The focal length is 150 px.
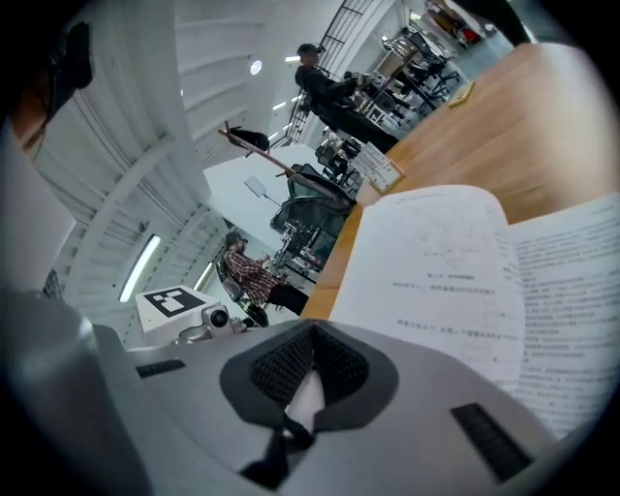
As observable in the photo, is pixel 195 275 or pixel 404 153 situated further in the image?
pixel 195 275

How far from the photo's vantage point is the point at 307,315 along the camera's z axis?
1.384ft

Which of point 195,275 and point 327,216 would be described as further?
point 195,275

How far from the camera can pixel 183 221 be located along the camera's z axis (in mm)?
2472

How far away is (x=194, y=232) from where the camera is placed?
10.087ft

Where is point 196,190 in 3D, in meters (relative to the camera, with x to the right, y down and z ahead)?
(-2.217, -1.113, 2.208)

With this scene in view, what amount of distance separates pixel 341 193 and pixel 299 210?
0.840ft

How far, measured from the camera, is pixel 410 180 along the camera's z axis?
1.058ft

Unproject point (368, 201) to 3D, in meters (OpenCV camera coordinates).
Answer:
(0.202, -0.177, 0.503)

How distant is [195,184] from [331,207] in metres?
2.723

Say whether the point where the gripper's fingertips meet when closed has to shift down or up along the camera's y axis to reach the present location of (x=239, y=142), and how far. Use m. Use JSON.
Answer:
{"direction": "up", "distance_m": 0.745}

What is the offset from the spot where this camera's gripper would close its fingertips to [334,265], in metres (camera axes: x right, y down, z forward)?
(0.074, 0.000, 0.351)

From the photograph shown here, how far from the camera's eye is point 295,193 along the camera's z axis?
3.105 feet

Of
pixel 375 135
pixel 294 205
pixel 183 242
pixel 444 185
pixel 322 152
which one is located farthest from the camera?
pixel 322 152

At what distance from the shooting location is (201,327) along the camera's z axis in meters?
0.112

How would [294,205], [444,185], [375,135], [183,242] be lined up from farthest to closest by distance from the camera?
[183,242] → [375,135] → [294,205] → [444,185]

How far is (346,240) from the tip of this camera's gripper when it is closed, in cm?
40.8

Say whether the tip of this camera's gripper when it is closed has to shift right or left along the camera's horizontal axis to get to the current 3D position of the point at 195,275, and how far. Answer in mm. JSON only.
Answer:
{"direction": "left", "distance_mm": 3662}

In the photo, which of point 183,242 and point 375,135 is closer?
point 375,135

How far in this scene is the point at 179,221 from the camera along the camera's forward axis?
92.31 inches

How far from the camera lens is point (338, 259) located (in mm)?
462

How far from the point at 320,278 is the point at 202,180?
282.6cm

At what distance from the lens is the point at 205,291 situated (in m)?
3.942

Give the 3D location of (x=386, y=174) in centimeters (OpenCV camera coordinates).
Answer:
(22.0, -22.7, 39.0)

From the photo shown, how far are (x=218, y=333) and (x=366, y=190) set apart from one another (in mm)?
663

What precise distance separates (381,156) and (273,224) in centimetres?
299.1

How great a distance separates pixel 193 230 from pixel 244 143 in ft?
9.603
